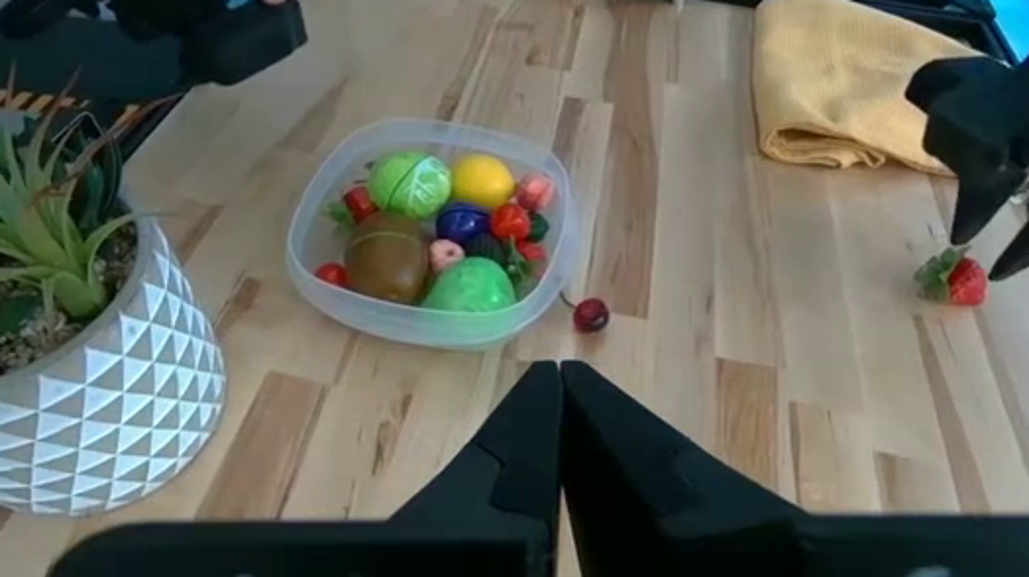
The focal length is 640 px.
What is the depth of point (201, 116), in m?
0.511
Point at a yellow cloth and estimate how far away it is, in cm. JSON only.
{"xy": [839, 52], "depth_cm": 57.4}
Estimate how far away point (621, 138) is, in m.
0.526
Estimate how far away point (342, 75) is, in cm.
55.9
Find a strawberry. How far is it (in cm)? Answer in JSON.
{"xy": [949, 275], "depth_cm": 42.6}
